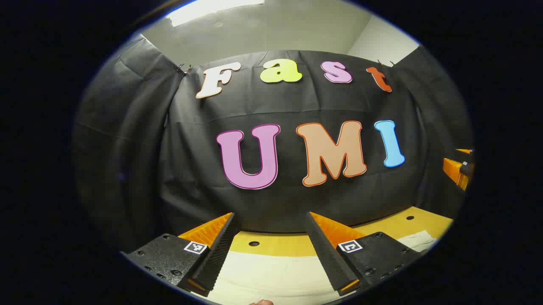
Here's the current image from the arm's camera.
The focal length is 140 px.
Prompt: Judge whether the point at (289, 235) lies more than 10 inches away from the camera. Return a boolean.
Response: True

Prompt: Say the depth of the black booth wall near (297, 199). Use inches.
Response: About 23.9 inches from the camera.

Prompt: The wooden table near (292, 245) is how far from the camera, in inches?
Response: Close to 20.5 inches.

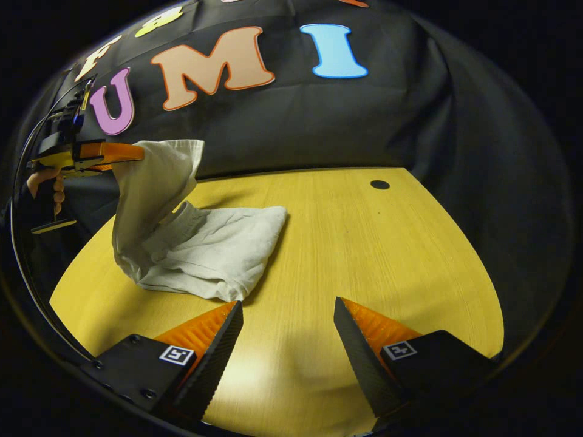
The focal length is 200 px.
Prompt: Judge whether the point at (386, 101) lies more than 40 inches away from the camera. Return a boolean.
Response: False

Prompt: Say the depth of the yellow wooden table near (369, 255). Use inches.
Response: About 12.1 inches from the camera.

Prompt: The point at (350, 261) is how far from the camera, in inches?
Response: Close to 11.9 inches.

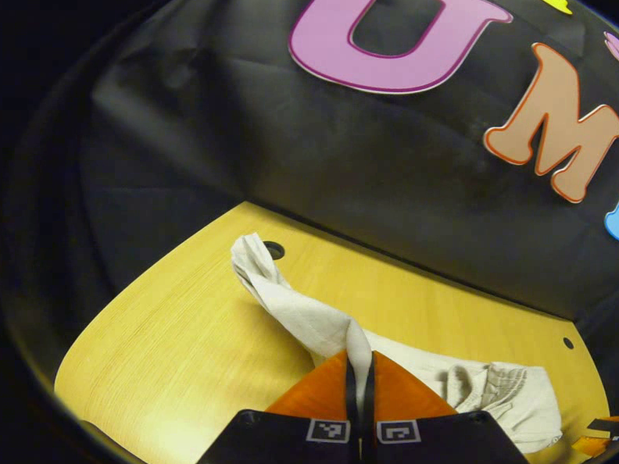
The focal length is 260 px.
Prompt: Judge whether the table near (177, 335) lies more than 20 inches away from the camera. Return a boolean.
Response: False

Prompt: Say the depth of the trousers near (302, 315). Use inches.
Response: About 6.7 inches from the camera.

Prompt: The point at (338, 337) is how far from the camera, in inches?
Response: Close to 6.0 inches.

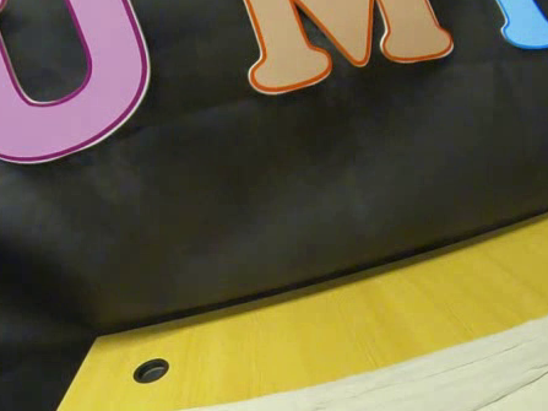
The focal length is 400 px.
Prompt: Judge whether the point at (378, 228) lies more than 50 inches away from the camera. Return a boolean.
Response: False

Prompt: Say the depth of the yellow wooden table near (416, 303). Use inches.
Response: About 19.7 inches from the camera.

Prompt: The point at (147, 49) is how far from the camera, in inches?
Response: Close to 16.0 inches.

